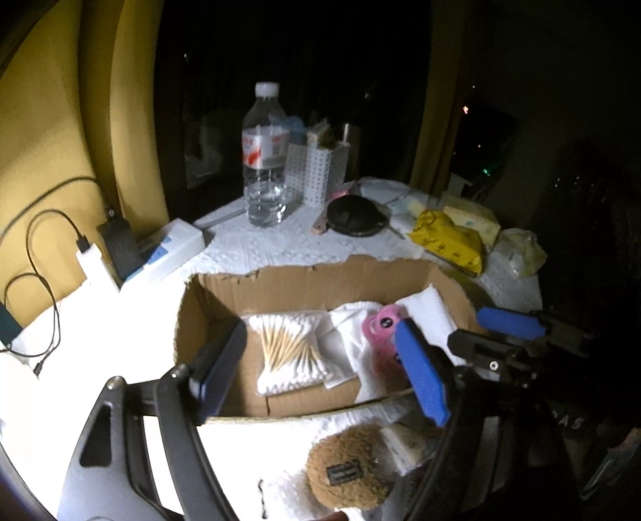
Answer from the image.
1. Give the depth of the spot at pixel (329, 230) relative to the camera. In cm, please. Digits only.
40.6
2. the depth at the spot at pixel (177, 382) in cm? Digits only.
6.6
3. Does the camera see the spot at pixel (378, 255) at a greater distance than the spot at pixel (415, 383)?
Yes.
4. Tell me by how much the spot at pixel (192, 267) is farther from the camera than the spot at pixel (317, 425). In cm, please. Digits only.
12.6
